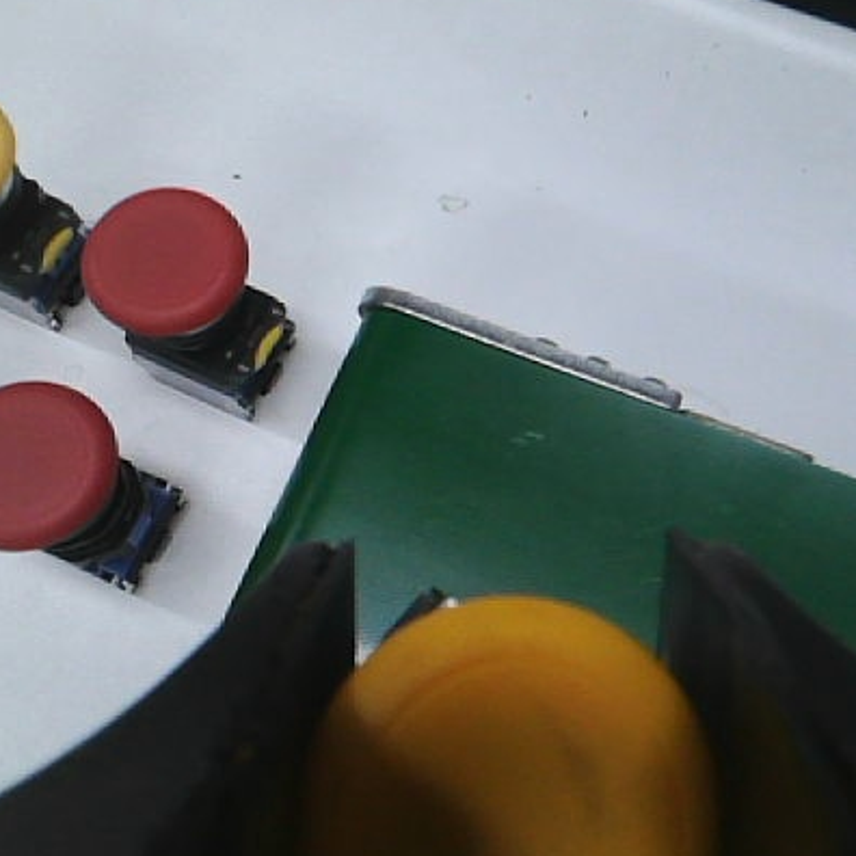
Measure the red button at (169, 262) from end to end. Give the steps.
Actual size: about 3.7 cm
Edge pixels: (83, 262), (247, 262)
Apparent size = 247 - 83 = 164 px
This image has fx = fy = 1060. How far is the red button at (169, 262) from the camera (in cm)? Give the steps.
Distance = focal length * actual size / apparent size = 1060 * 3.7 / 164 = 23.9 cm
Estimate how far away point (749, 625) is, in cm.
10.1
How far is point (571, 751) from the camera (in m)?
0.10
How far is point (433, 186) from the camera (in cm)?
34.1
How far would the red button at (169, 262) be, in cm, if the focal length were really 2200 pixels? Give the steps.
Distance = focal length * actual size / apparent size = 2200 * 3.7 / 164 = 49.6 cm
